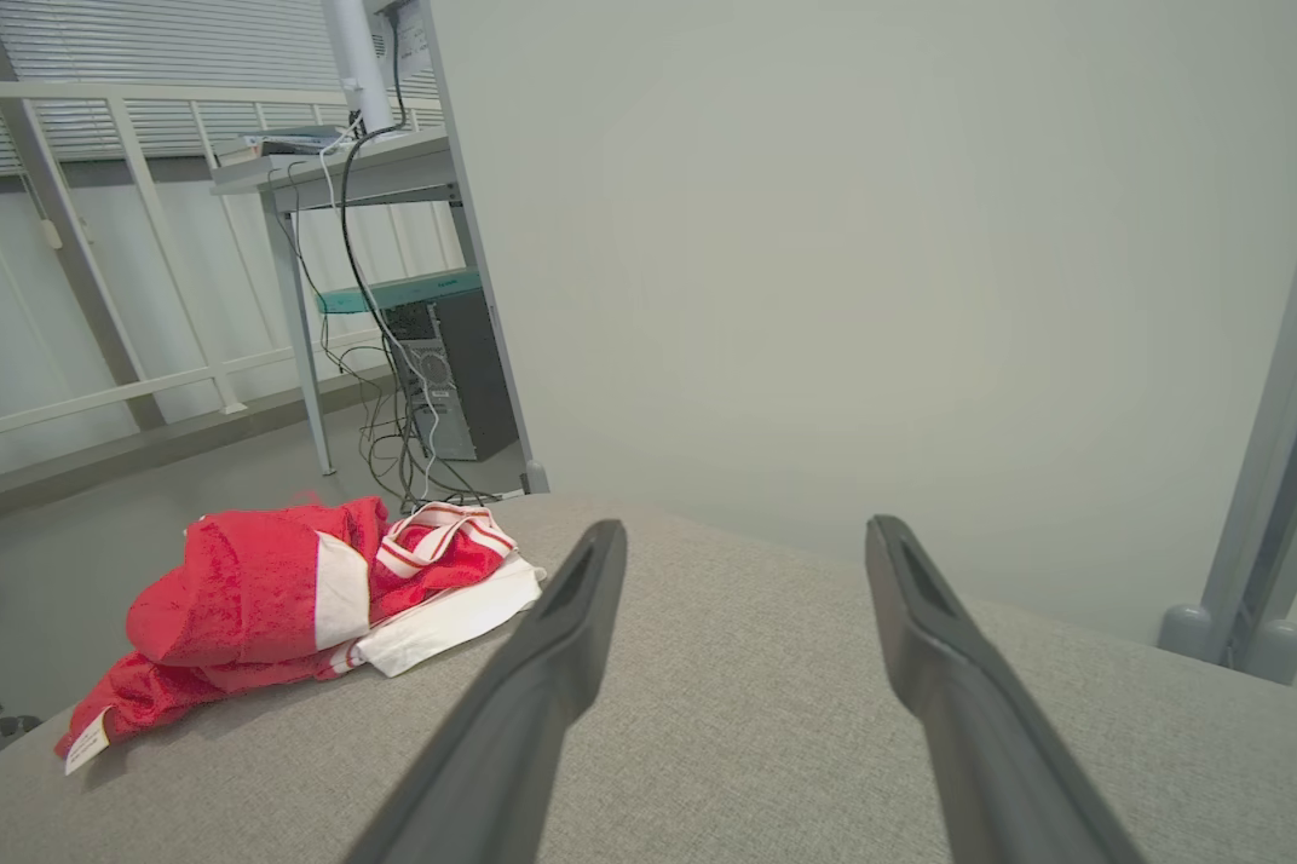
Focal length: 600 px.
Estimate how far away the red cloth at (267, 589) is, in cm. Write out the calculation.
True size ~ 10.1 cm
Opposite edges: (244, 512), (295, 681)
Size in pixels = sqrt((295 - 244)**2 + (681 - 512)**2) = 177 px
Depth = focal length * true size / size in pixels = 600 * 10.1 / 177 = 34.2 cm
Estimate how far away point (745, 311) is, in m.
0.705
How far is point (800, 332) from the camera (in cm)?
67.7
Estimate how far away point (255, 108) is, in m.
1.858
